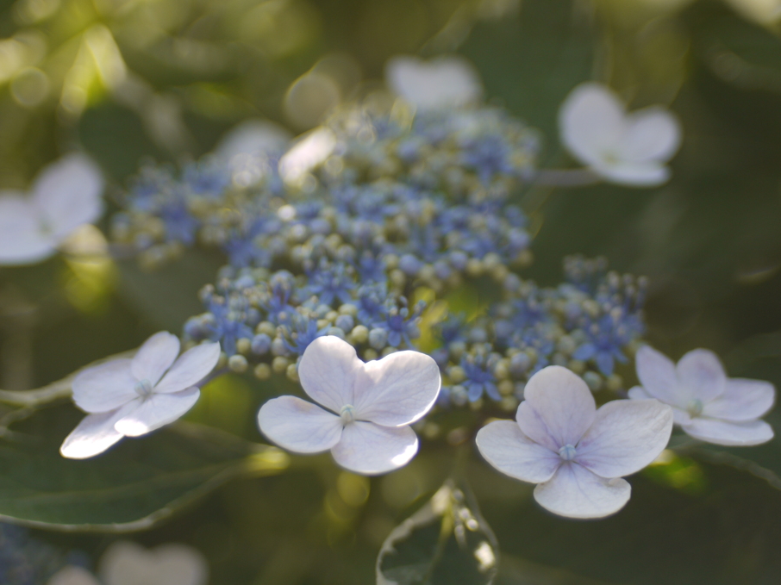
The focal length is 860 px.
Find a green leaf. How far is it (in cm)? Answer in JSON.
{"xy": [93, 482], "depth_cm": 17.9}
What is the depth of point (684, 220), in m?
0.241
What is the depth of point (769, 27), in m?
0.234
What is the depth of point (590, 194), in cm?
24.1
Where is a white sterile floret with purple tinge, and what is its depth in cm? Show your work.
Position in the image: (576, 444)
Opposite edges: (477, 438), (663, 447)
Span in pixels = √((663 - 477)² + (447 - 438)²) = 186 px
Real span ≈ 3.2 cm
Depth = focal length × real span / span in pixels = 860 × 3.2 / 186 = 14.8 cm
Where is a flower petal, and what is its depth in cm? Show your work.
Position in the image: (625, 437)
Opposite edges: (579, 463), (671, 409)
Span in pixels = √((671 - 579)² + (463 - 409)²) = 107 px
Real span ≈ 1.8 cm
Depth = focal length × real span / span in pixels = 860 × 1.8 / 107 = 14.5 cm
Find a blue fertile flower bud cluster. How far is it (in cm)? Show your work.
Position in the image: (382, 249)
Opposite edges: (126, 201), (638, 301)
Span in pixels = √((638 - 126)² + (301 - 201)²) = 522 px
Real span ≈ 11.1 cm
Depth = focal length × real span / span in pixels = 860 × 11.1 / 522 = 18.3 cm
